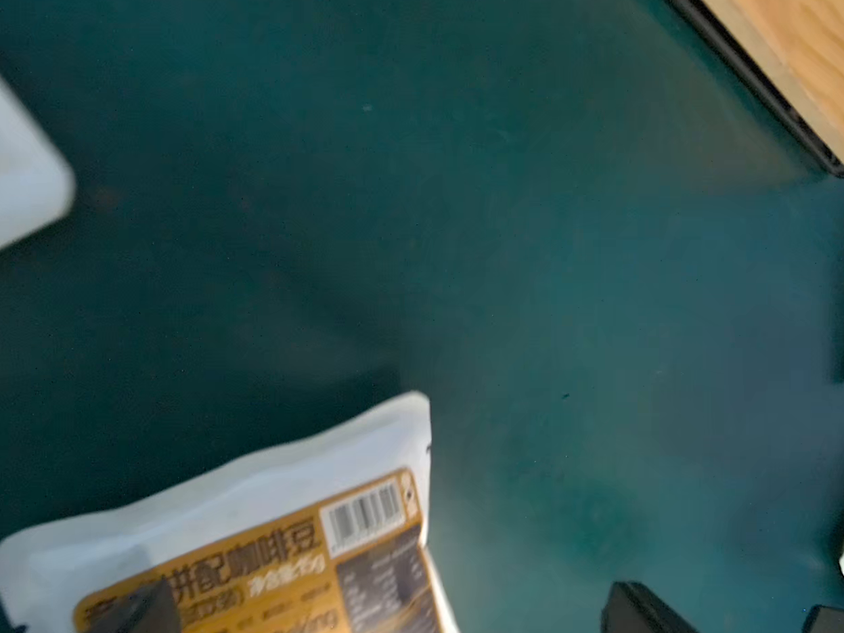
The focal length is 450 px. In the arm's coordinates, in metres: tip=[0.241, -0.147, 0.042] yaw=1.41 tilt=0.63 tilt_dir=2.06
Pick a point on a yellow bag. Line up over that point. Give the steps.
Yellow bag: at (299, 596)
Spot straight below the gripper: (352, 534)
Gap right in the image: about -0.014 m
Gap up in the image: about -0.010 m
Image right, in the arm's axes = (cos(yaw), sin(yaw)) = (cos(1.41), sin(1.41)) = (0.160, 0.987)
Image up, in the arm's axes = (-sin(yaw), cos(yaw)) = (-0.987, 0.160)
Move = gap right * image right + gap up * image up = -0.014 * (0.160, 0.987) + (-0.010) * (-0.987, 0.160) = (0.008, -0.015) m
Goal = tip + move = (0.241, -0.147) + (0.008, -0.015) = (0.249, -0.162) m
Distance to move = sqrt(0.008^2 + (-0.015)^2) = 0.017 m
Lined up before the move (within 0.02 m)? 0.017 < 0.02, so yes
